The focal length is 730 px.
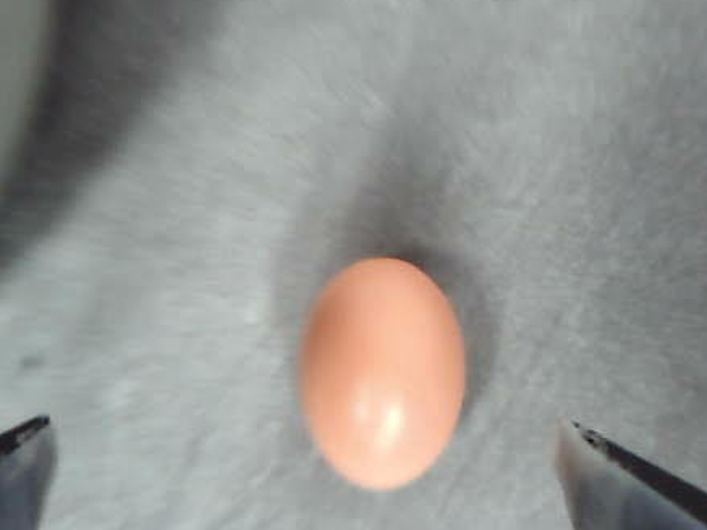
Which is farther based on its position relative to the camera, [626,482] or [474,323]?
[474,323]

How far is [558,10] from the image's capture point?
0.228m

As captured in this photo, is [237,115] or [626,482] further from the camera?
[237,115]

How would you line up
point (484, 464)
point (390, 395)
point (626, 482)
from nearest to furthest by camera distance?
1. point (626, 482)
2. point (390, 395)
3. point (484, 464)

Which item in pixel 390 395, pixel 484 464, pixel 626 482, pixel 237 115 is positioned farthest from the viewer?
pixel 237 115

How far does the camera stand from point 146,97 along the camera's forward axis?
0.231m

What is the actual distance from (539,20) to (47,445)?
0.185 meters

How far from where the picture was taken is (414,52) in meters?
0.229

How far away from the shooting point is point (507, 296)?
0.213 metres

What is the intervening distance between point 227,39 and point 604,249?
0.132m

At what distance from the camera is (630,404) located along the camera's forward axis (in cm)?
20.5

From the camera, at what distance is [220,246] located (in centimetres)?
22.1

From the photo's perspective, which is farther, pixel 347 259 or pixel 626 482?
pixel 347 259

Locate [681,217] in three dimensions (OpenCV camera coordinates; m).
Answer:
(0.093, -0.013, 0.214)

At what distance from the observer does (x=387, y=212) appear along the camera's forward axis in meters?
0.220

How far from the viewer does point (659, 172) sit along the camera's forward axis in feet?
0.711

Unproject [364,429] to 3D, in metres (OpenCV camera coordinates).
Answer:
(0.003, 0.040, 0.176)

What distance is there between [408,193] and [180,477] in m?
0.108

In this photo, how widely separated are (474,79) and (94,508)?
0.171 metres

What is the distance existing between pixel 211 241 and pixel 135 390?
50mm

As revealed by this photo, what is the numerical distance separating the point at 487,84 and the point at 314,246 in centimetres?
7.2

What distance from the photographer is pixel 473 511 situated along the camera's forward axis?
0.203 m

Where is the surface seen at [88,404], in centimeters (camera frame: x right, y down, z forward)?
(-8.0, 4.2, 21.5)
